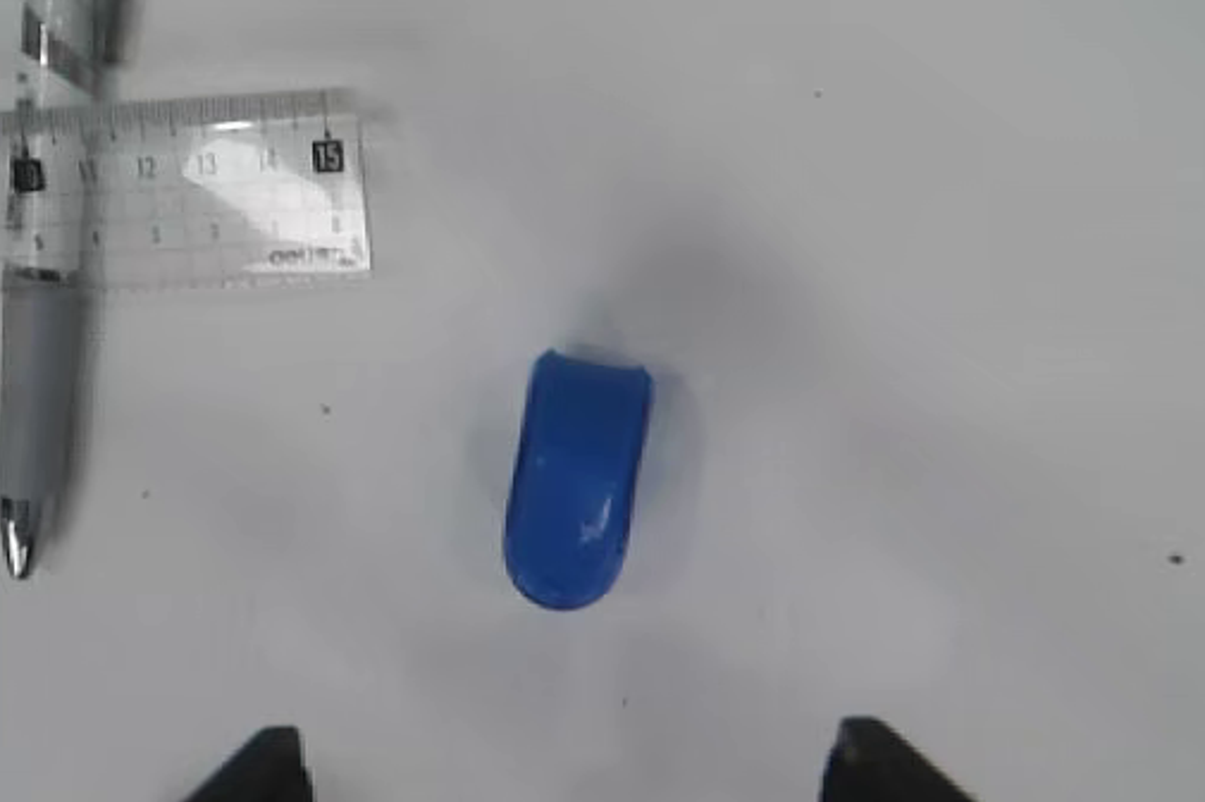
Let's figure out how wide the blue pencil sharpener is. (Unit: centimetres) A rough figure will do. Just the number.
2
What's your best estimate of how long the blue pencil sharpener is in centimetres? A rough figure will do. Just the number.
4
Give me the range from the camera to the grey pen. (Unit: centimetres) A rough figure will do. Just the number.
20
Tell me how far into the scene the blue pencil sharpener sits, measured from the camera. (Unit: centimetres) A rough figure will do. Just the number.
18
